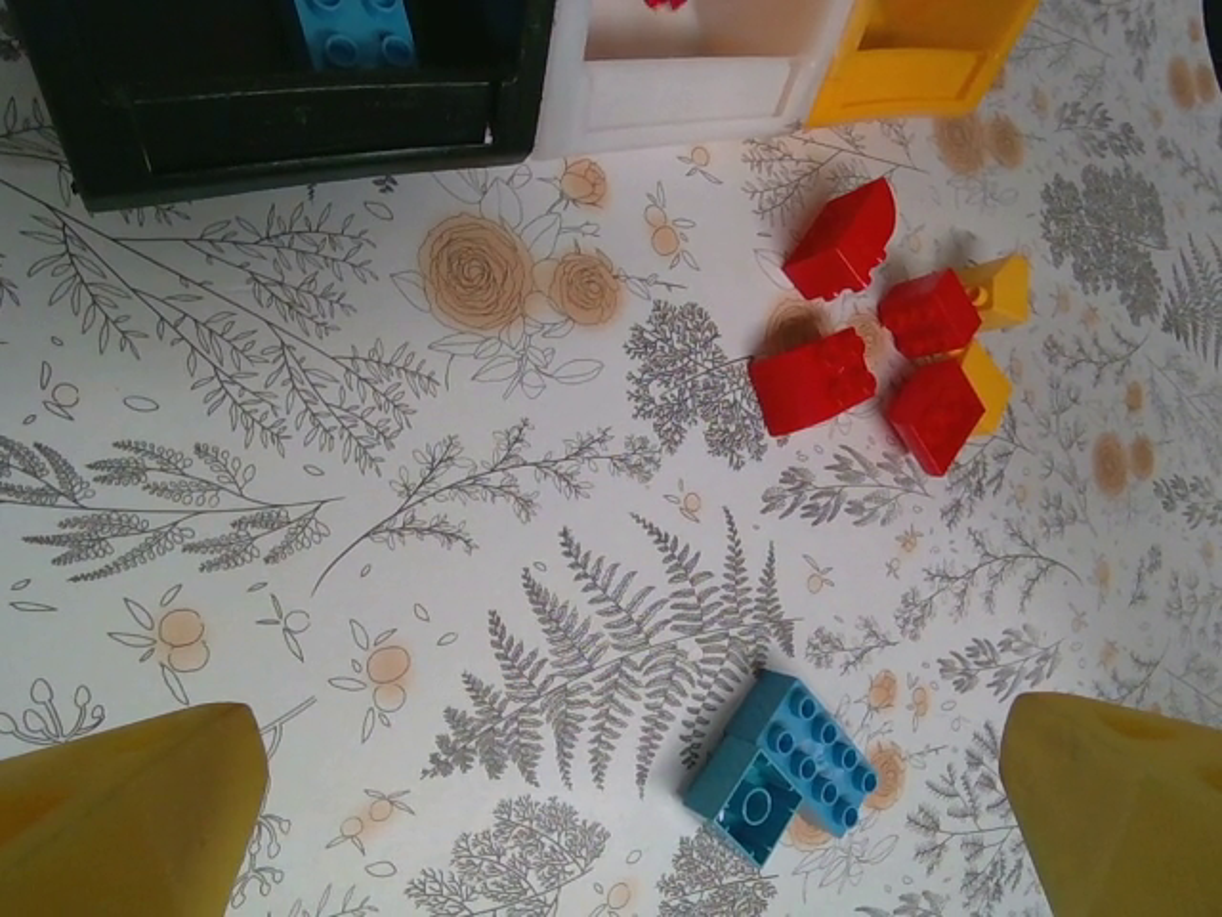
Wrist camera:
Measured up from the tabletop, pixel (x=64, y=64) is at 5.4 centimetres.
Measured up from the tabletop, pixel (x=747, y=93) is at 3.9 centimetres.
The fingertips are 15.4 centimetres off the tabletop.
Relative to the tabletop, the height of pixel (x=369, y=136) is 3.6 centimetres.
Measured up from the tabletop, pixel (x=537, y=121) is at 3.9 centimetres.
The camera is 23.5 centimetres above the tabletop.
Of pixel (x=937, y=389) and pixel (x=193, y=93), pixel (x=937, y=389) is lower.
